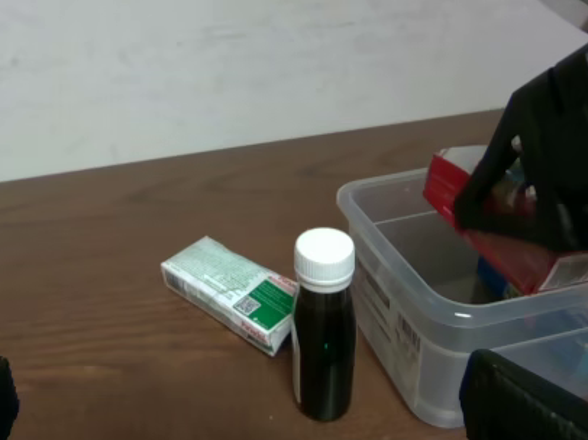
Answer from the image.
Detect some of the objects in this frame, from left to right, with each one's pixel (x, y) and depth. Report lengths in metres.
white and green box: [251, 300], 0.324 m
dark bottle with white cap: [323, 320], 0.238 m

